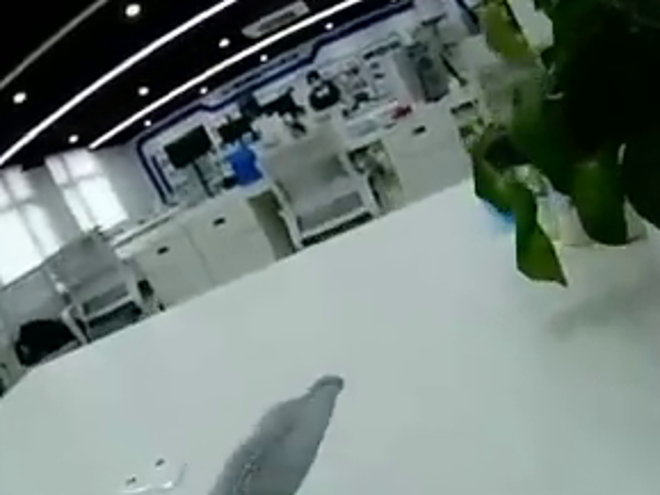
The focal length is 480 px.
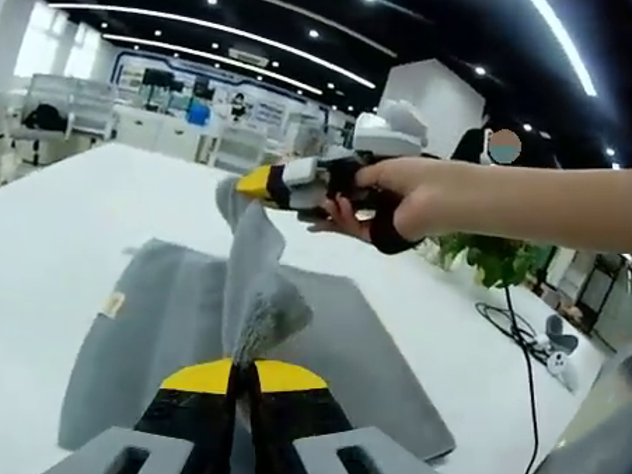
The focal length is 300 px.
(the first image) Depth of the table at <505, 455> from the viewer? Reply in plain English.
I'd say 27 cm.
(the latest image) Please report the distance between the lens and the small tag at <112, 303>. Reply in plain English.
Its depth is about 25 cm.
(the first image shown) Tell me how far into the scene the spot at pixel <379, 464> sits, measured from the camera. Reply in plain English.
Around 31 cm.
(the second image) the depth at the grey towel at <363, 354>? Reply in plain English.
Roughly 37 cm.
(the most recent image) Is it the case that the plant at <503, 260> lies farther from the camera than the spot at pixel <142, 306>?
yes
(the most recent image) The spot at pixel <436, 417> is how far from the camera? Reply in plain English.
It's roughly 29 cm from the lens.
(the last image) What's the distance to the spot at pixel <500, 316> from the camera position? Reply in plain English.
76 cm.
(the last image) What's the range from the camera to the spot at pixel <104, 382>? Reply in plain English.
Approximately 17 cm.
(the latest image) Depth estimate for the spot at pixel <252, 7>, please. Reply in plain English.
About 341 cm from the camera.
